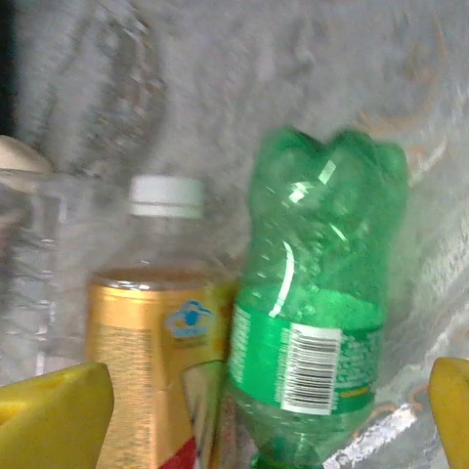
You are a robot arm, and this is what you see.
Tell me the sideways offset of the gold-labelled bottle at (149, 332) relative to the end effector.
45 mm left, roughly.
How far off is the gold-labelled bottle at (149, 332) from whoever took this picture?
I'd say 142 mm.
In the left-right direction, how far is the green bottle at (319, 293) from the fingers?
Probably 17 mm right.
How far ahead of the fingertips, in the direction they point, is the green bottle at (319, 293)?
Approximately 41 mm.
